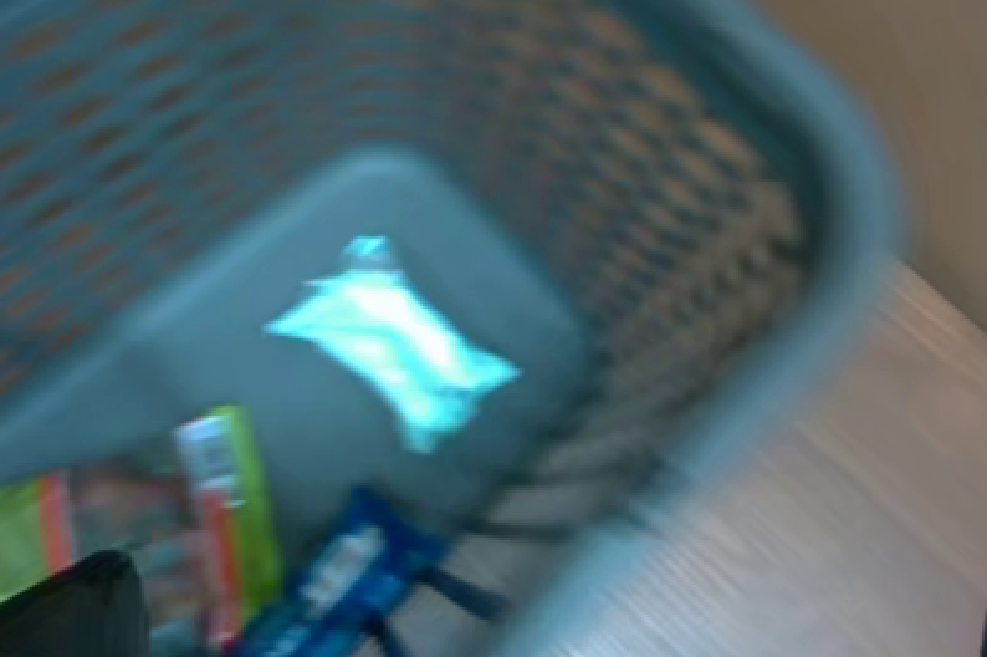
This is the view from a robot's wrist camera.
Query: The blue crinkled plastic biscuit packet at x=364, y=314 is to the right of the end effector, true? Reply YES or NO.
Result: NO
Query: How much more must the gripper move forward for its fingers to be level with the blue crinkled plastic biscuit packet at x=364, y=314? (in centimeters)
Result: 37.4 centimetres or so.
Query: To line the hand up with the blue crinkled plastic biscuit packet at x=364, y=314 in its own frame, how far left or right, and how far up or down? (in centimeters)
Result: You'd move 11.7 centimetres to the left and 14.7 centimetres down.
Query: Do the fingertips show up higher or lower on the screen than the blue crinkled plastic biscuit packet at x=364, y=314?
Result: In the photo, the fingertips appear lower than the blue crinkled plastic biscuit packet at x=364, y=314.
